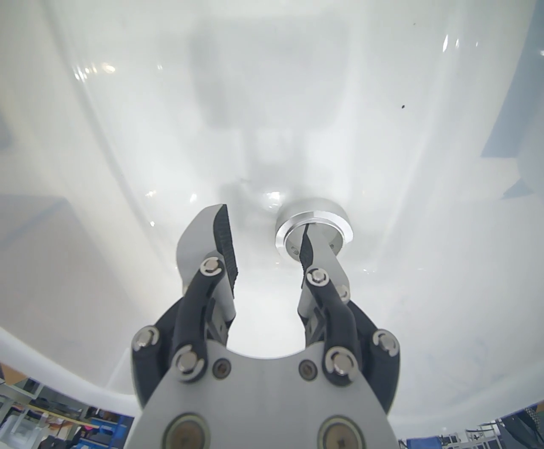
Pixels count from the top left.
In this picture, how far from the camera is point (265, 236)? 6 inches.
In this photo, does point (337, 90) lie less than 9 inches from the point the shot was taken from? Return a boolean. True
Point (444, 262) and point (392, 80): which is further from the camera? Point (444, 262).
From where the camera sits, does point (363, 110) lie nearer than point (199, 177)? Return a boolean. True
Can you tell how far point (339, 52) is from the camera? 3 inches.
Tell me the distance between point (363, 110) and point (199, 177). 4 inches.
